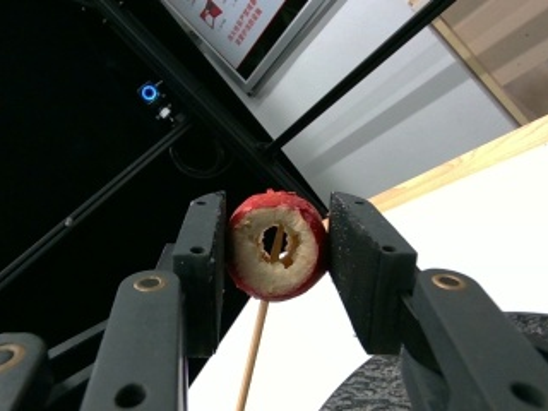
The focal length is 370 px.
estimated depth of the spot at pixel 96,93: 1.3 m
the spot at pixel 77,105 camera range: 1.2 m
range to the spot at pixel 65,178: 1.1 m
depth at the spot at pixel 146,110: 1.4 m
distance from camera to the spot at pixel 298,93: 1.5 m
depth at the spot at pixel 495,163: 0.4 m
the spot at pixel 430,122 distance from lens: 1.4 m
